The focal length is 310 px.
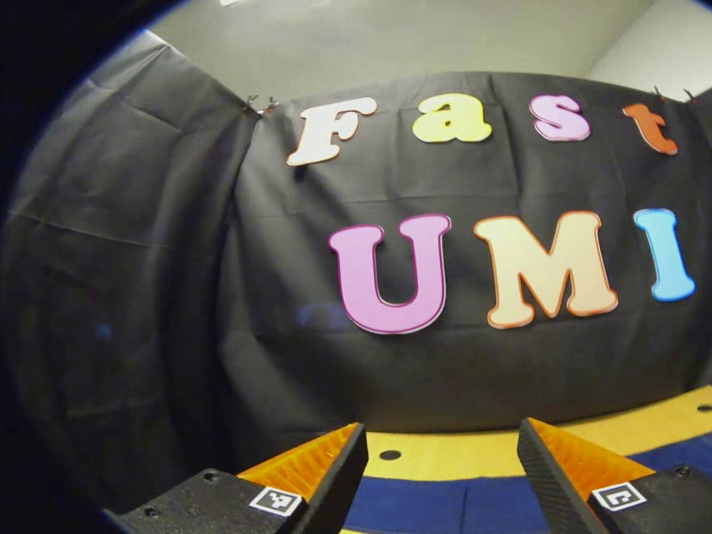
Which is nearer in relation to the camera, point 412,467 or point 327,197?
point 412,467

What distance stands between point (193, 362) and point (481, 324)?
0.758m

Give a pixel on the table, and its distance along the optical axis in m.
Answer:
(460, 452), 0.546 m

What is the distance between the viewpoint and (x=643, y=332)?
1.426 feet

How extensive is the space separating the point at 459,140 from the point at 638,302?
2.076 ft

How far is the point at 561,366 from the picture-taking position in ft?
1.719

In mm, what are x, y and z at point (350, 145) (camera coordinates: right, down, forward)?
(-34, -376, 771)

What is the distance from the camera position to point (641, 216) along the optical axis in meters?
0.476

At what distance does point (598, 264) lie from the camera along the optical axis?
1.683ft

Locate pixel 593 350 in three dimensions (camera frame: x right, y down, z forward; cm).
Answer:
(52.6, 21.0, 49.6)

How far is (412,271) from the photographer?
659mm

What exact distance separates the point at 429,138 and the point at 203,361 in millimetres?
905

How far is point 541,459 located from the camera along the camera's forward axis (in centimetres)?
7.5

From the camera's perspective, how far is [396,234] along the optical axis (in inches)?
26.70

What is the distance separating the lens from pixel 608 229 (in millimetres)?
512

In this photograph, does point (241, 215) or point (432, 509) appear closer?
point (432, 509)

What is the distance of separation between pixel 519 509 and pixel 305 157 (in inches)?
41.10

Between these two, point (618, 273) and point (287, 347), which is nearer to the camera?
point (618, 273)
